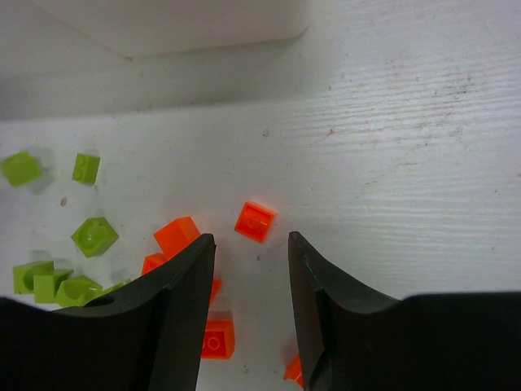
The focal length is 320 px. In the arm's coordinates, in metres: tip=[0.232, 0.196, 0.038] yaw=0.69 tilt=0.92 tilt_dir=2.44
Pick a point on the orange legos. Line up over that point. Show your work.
Orange legos: at (255, 221)
Spot straight below the gripper: (256, 237)
Gap right in the image ≈ 0.000 m
Gap up in the image ≈ 0.008 m
Image right, in the arm's axes = (cos(yaw), sin(yaw)) = (cos(0.69), sin(0.69)) = (0.771, 0.637)
Image up, in the arm's axes = (-sin(yaw), cos(yaw)) = (-0.637, 0.771)
Move = gap right × image right + gap up × image up = 0.000 × (0.771, 0.637) + 0.008 × (-0.637, 0.771) = (-0.005, 0.006) m
Goal = tip + move = (0.232, 0.196) + (-0.005, 0.006) = (0.227, 0.202) m
Length of the move = √((-0.005)² + 0.006²) = 0.008 m
Already lined up (within 0.02 m)? 0.008 < 0.02, so yes
